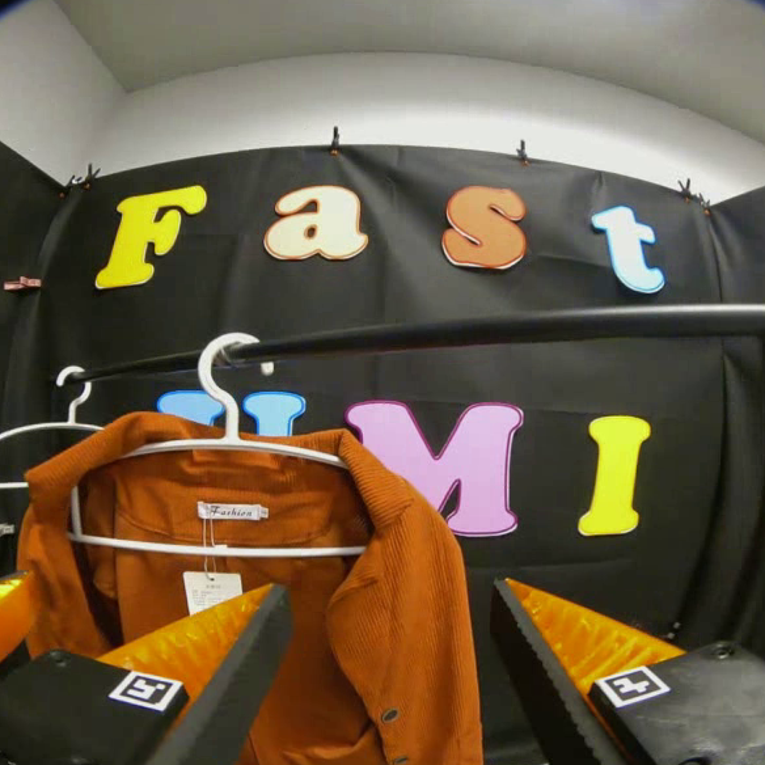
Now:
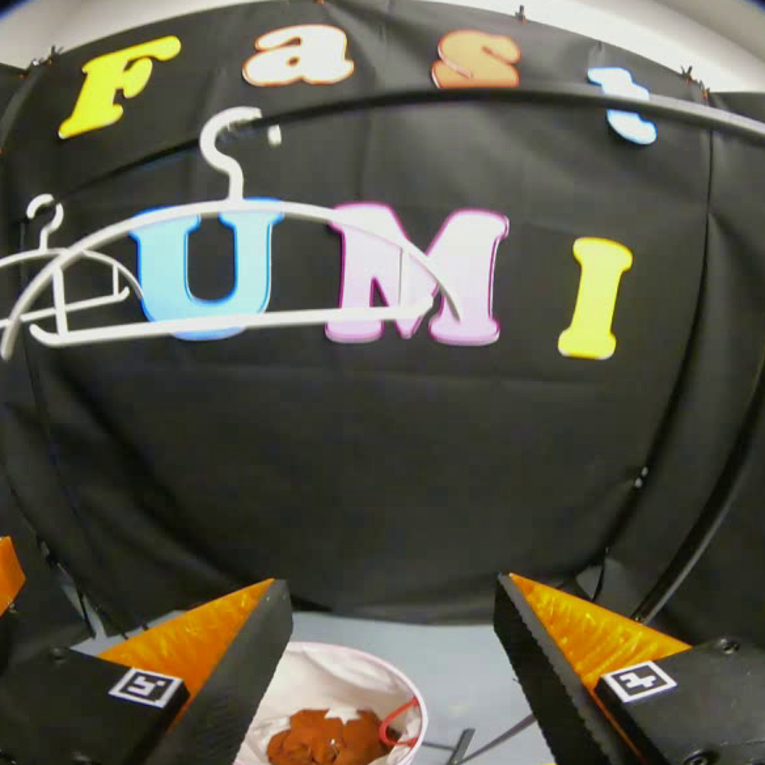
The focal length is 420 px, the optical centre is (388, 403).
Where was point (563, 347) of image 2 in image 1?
[584, 528]
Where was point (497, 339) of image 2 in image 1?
[514, 530]
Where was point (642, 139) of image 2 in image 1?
[653, 292]
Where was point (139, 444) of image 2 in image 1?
hidden
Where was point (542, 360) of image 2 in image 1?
[563, 543]
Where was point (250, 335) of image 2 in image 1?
hidden
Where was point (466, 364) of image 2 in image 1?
[485, 556]
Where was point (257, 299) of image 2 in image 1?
hidden
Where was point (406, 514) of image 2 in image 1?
hidden
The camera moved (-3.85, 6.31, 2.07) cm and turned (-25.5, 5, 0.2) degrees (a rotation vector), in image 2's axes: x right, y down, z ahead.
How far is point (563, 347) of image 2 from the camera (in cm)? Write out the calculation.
In image 1: (584, 528)
Lens distortion: too large to triangulate
Depth ≈ 84.6 cm
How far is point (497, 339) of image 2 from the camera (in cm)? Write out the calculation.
In image 1: (514, 530)
Lens distortion: too large to triangulate
Depth ≈ 82.7 cm
